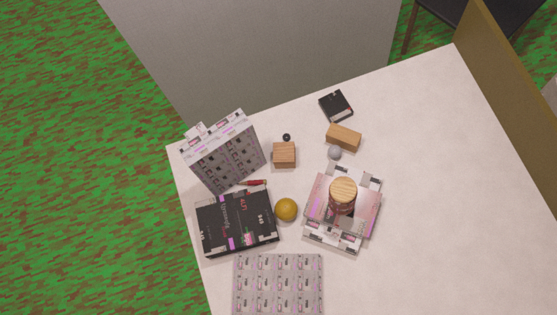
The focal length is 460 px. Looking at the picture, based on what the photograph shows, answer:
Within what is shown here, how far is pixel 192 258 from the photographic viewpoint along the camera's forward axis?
86.89 inches

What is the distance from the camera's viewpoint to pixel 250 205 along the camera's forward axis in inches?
50.22

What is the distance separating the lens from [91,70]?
103.40 inches

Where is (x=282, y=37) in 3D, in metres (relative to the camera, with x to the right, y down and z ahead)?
(0.014, -0.451, 1.731)

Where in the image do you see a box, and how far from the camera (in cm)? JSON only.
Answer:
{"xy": [335, 107], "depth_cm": 138.3}

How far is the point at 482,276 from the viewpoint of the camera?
47.65 inches

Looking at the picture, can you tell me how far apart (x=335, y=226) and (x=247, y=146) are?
0.324m

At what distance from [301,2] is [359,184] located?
692 mm

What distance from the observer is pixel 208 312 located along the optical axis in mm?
2116

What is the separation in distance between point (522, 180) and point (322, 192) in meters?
0.560

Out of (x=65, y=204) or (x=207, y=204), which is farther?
(x=65, y=204)

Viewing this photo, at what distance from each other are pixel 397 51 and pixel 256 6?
1.188 meters

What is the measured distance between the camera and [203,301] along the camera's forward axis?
213.5 centimetres

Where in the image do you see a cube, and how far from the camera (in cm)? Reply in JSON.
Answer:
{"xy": [284, 155], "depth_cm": 131.3}

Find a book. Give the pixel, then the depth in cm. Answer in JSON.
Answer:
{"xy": [349, 222], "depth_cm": 123.4}

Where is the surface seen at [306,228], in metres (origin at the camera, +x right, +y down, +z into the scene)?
(0.077, 0.194, 1.266)

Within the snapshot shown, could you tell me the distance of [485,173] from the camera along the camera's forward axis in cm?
130.0

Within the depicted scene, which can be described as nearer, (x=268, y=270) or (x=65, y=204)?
(x=268, y=270)

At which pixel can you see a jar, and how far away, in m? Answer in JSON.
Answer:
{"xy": [342, 195], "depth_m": 1.108}

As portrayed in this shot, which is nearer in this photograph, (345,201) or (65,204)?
(345,201)

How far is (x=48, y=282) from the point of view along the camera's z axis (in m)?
2.238
